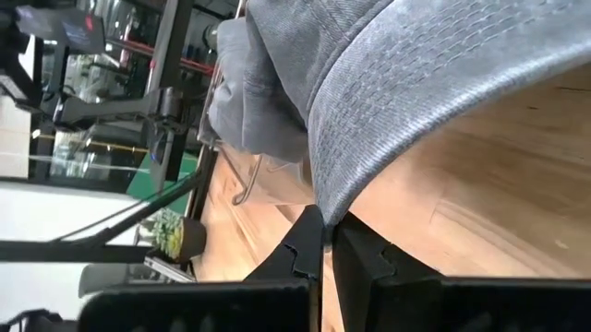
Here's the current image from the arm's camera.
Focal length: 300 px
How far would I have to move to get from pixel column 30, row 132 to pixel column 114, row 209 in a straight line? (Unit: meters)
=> Best guess: 1.10 meters.
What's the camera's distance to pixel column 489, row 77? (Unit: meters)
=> It's about 0.07 meters away.
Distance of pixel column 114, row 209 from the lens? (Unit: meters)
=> Its depth is about 3.35 meters.
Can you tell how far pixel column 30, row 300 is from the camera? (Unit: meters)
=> I'd estimate 2.46 meters.
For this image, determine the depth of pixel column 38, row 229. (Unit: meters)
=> Pixel column 38, row 229 sits about 2.83 meters away.
